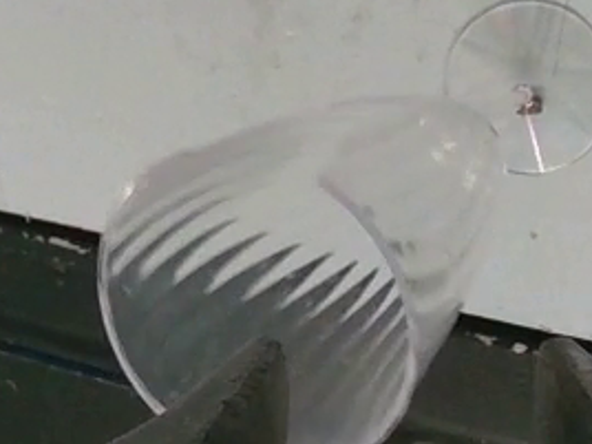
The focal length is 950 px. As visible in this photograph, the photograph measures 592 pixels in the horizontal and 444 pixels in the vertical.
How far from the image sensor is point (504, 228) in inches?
13.38

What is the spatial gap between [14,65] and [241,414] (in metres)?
0.334

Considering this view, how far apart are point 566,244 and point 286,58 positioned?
0.407ft

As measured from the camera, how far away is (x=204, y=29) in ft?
1.217

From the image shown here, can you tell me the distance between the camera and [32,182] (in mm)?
427

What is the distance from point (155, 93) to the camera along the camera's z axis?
38.8cm

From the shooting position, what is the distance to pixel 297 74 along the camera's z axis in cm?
35.9

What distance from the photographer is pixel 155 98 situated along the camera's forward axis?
38.9 cm

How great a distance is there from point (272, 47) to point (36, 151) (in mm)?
124

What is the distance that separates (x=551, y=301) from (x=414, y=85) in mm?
93

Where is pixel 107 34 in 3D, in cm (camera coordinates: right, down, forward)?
(-7.3, -7.4, 39.0)

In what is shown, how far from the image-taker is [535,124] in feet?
1.064

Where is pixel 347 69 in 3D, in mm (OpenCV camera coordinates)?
(20, -56, 349)

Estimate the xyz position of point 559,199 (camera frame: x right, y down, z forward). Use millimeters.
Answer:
(93, -8, 328)

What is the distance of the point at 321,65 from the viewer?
13.92 inches

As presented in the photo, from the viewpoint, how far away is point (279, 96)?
364mm

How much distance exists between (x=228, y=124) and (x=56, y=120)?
0.082m
